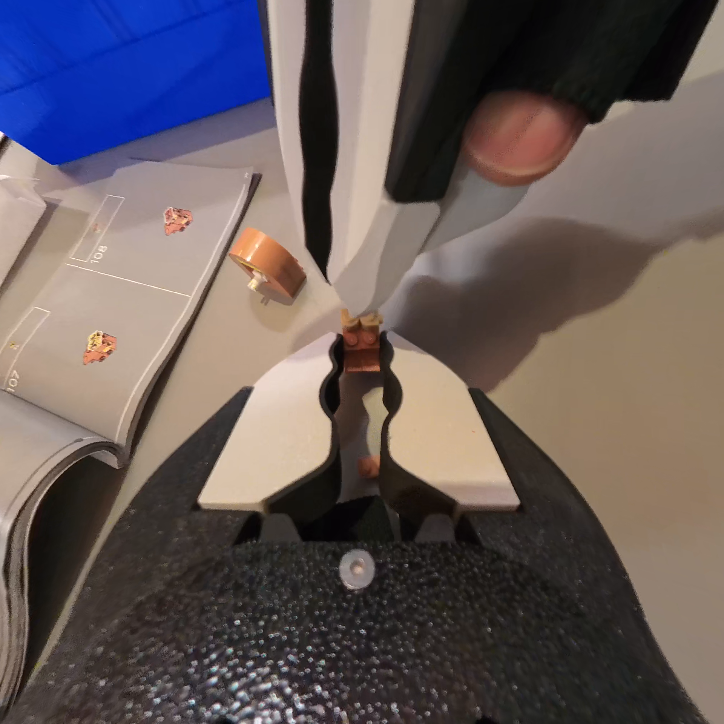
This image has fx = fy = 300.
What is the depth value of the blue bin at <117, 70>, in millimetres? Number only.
195
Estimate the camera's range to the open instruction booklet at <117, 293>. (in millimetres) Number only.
196
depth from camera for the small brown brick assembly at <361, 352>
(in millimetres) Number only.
130
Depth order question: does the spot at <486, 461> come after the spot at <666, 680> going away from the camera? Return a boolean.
True
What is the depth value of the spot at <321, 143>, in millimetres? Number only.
89
